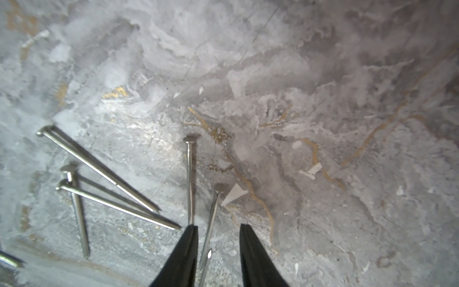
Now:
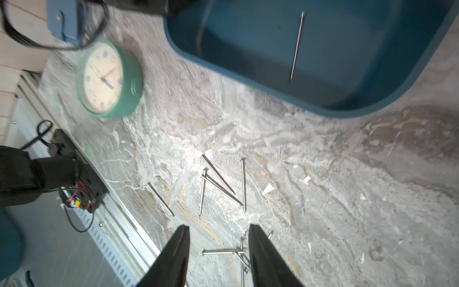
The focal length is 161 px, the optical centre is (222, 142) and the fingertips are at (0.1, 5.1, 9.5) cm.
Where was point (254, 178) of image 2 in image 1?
[204, 175]
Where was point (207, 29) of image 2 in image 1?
out of view
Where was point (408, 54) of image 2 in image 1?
out of view
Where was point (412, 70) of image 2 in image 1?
out of view
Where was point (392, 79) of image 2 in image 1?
out of view
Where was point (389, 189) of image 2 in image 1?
[446, 174]
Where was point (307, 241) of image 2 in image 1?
[295, 262]
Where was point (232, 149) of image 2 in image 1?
[137, 107]
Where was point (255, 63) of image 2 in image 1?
out of view
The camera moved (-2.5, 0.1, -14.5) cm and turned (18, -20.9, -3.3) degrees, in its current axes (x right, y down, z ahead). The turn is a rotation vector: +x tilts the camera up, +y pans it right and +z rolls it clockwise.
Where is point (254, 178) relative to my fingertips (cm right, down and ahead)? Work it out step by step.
Match in image 1: (204, 175)
Lens distortion: small
Corrected for the turn = (204, 175) rotated by (-18, 20.9, 3.3) degrees = (262, 236)
Parallax in y = 236 − 178 = 58 px
Pixels from centre = 236 − 142 = 94 px
Depth = (focal length × move down − pixels from centre × move ahead) / parallax = (161 × 0.1 − 94 × (-14.5)) / 58 = (16.1 − (-1363)) / 58 = 1379.1 / 58 = 23.8 cm
Right of the camera ≈ 4.7 cm
Down from the camera ≈ 4.9 cm
Offset = (right, down, depth) − fingertips = (4.7, 4.9, 23.8) − (0.1, 5.1, 9.5) = (4.6, -0.2, 14.3) cm
Between the fingers? no
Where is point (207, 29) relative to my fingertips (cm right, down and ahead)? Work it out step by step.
Match in image 1: out of view, so can't triangulate
Depth by eye ≈ 23.7 cm
Right of the camera ≈ -2.3 cm
Down from the camera ≈ -15.6 cm
Offset = (right, down, depth) − fingertips = (-2.3, -15.6, 23.7) − (0.1, 5.1, 9.5) = (-2.4, -20.7, 14.2) cm
Between the fingers? no
